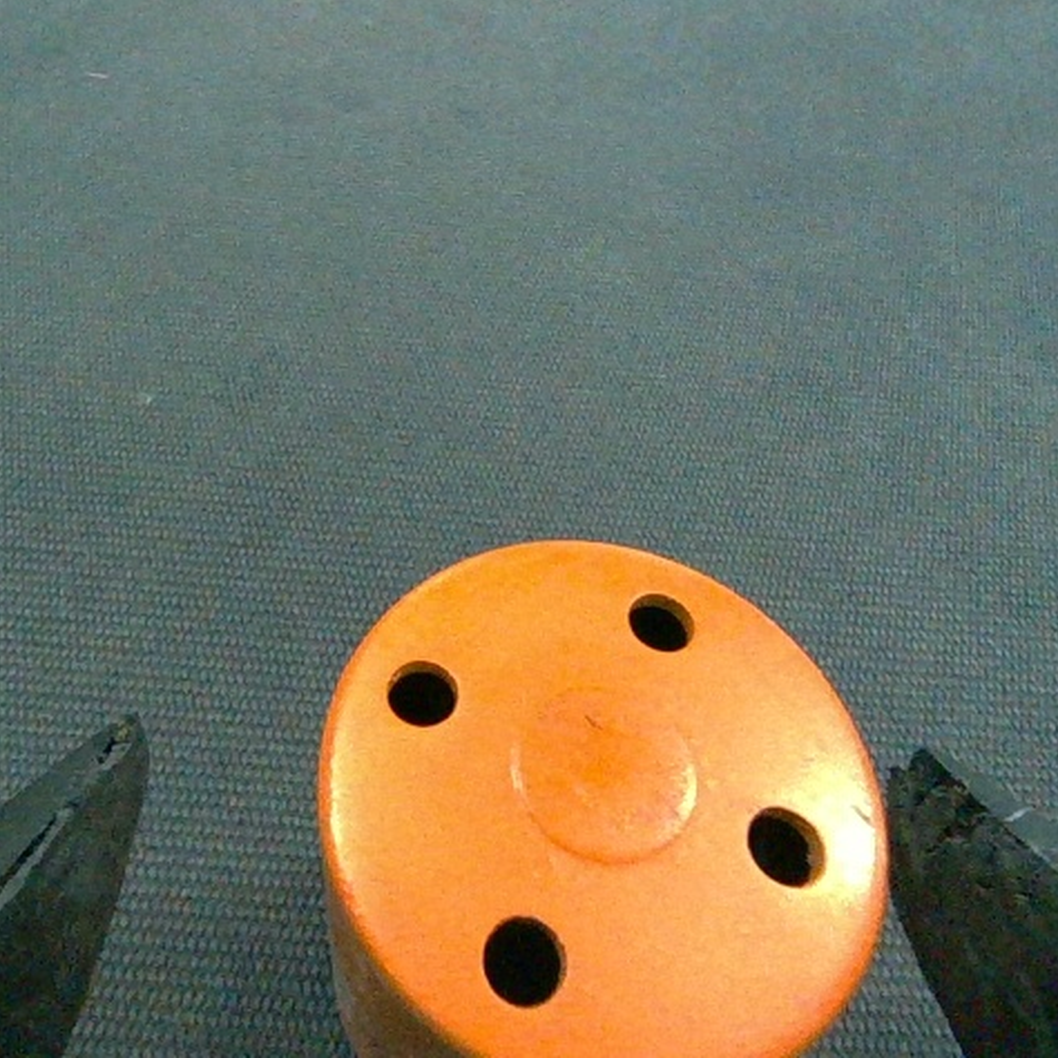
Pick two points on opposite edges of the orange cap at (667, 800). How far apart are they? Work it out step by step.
Actual span ~ 4.3 cm
Opposite edges: (320, 800), (878, 800)
Span in pixels = 878 - 320 = 558 px
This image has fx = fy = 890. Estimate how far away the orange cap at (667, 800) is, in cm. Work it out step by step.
Depth = focal length * actual span / span in pixels = 890 * 4.3 / 558 = 6.9 cm
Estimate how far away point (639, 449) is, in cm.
18.5
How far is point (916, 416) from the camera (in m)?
0.197
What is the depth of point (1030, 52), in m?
0.320
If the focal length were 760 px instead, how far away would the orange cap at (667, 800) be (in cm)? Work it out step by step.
Depth = focal length * actual span / span in pixels = 760 * 4.3 / 558 = 5.9 cm
